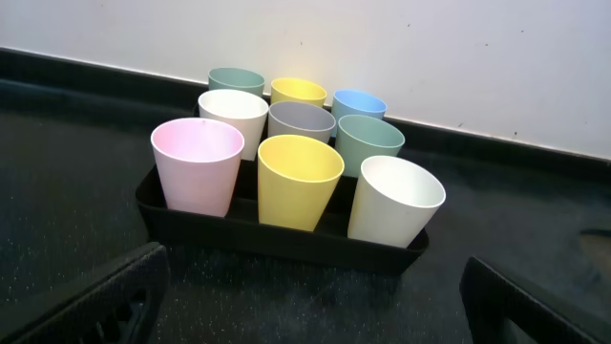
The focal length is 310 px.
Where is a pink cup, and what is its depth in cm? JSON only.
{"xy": [198, 143], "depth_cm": 29.8}
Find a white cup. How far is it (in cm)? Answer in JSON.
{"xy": [404, 204], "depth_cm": 24.1}
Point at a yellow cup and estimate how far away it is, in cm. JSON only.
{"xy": [300, 162], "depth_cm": 31.2}
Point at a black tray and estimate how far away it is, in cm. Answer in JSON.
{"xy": [234, 232], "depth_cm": 26.7}
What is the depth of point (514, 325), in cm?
7.6
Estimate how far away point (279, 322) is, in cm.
23.6
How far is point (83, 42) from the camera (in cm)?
44.4
